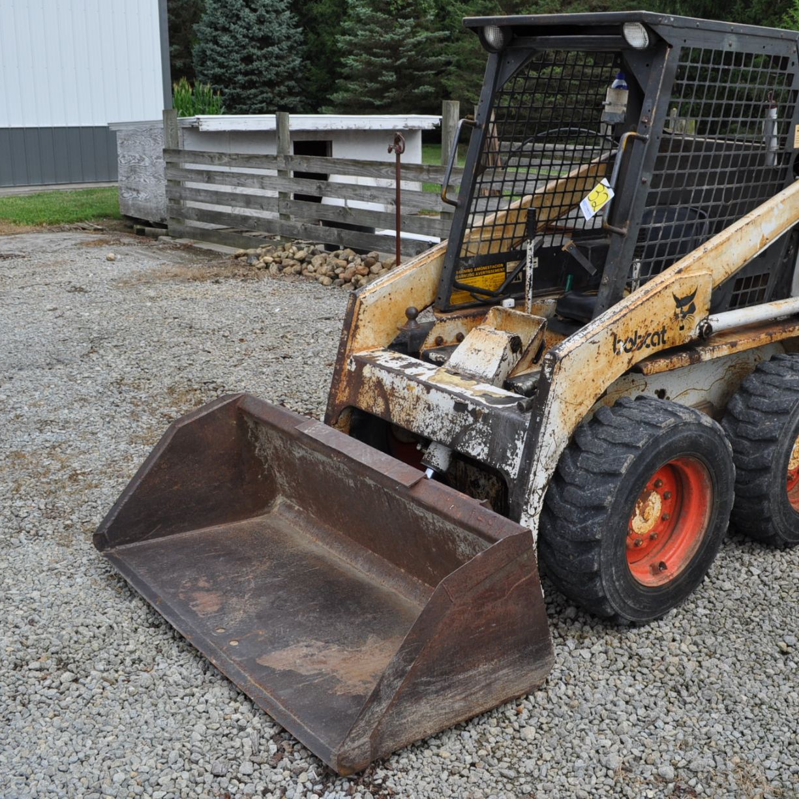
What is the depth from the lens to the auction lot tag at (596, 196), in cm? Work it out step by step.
Edges: (610, 185), (581, 214)
Real span parallel to the image plane: about 15.9 cm
Span in pixels = sqrt((610 - 581)^2 + (214 - 185)^2) = 41 px
Focal length: about 1040 px
Depth = focal length * real span / span in pixels = 1040 * 15.9 / 41 = 403.3 cm
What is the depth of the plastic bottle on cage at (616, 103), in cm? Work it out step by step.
Edges: (620, 71), (609, 135)
Real span parallel to the image plane: about 28.1 cm
Span in pixels = sqrt((620 - 609)^2 + (135 - 71)^2) = 65 px
Depth = focal length * real span / span in pixels = 1040 * 28.1 / 65 = 449.6 cm
